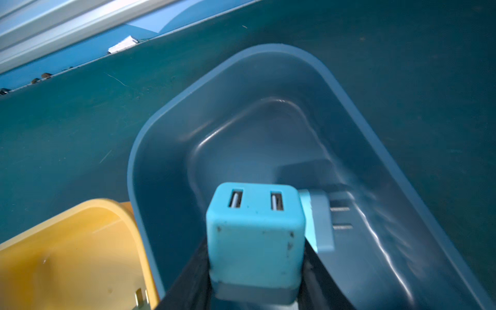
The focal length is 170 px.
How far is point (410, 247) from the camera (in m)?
0.117
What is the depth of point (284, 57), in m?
0.130
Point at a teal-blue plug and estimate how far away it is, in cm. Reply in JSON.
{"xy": [255, 215], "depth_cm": 6.8}
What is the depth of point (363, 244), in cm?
14.4
